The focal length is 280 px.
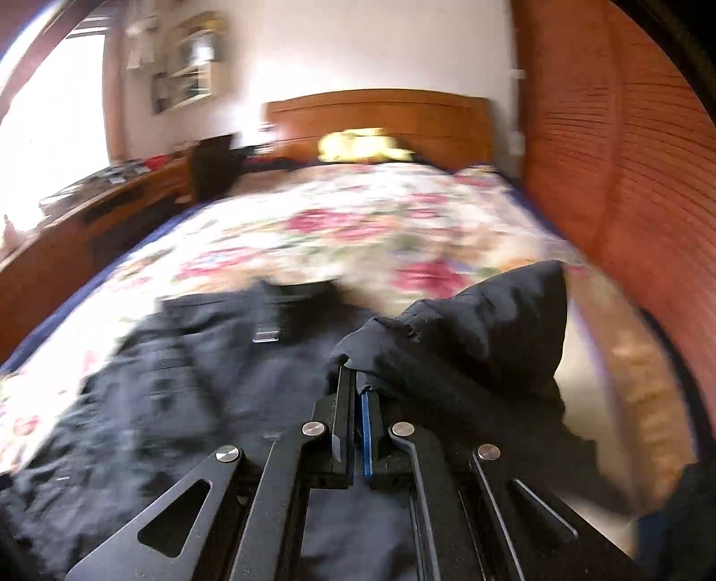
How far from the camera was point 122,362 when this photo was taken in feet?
1.102

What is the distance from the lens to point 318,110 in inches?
52.25

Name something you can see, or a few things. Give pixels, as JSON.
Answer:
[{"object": "jacket sleeve", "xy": [470, 331]}]

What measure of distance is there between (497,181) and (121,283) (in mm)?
1447

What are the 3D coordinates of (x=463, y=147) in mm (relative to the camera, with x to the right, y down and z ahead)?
(584, -845, 1273)

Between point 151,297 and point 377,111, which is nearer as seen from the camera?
point 151,297

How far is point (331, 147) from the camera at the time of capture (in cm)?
125.4

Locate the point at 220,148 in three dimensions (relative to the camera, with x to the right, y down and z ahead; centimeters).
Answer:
(-71.5, -82.0, 119.7)

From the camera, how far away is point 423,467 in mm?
60

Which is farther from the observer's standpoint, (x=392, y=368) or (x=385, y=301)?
(x=385, y=301)

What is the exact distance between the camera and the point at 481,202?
0.863 meters

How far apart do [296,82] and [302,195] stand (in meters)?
0.935

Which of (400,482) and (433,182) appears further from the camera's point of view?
(433,182)

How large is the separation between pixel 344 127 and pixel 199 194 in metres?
0.859

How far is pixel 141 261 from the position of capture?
2.226 ft

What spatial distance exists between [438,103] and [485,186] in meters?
0.610

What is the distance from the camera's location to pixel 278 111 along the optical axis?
1362mm

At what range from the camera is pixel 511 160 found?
1.309 metres
